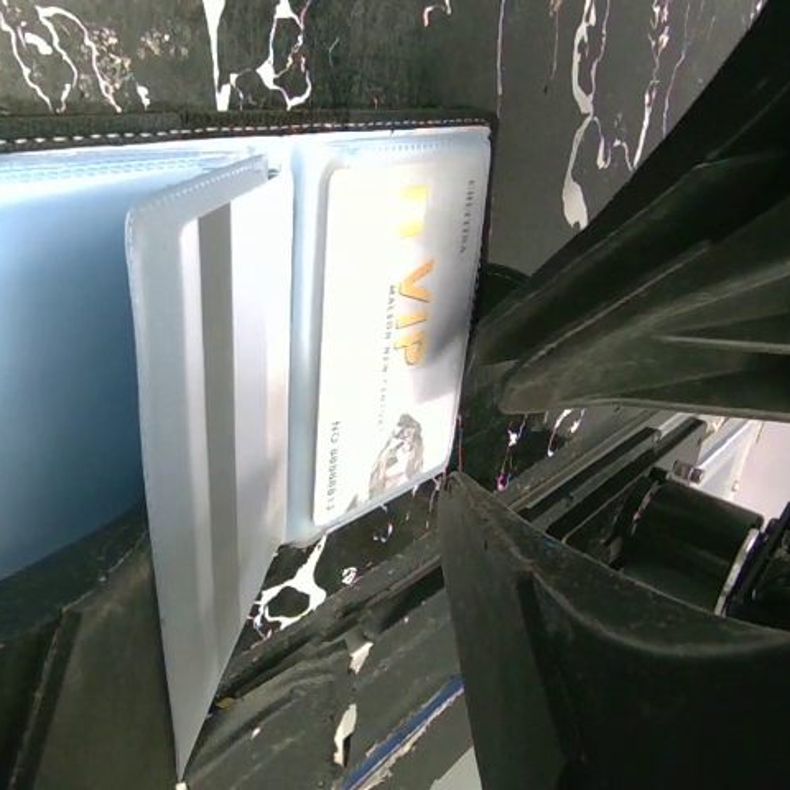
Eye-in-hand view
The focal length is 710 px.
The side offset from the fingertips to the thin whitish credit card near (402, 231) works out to 0.018 meters to the right.
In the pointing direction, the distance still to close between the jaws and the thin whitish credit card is 0.054 meters.
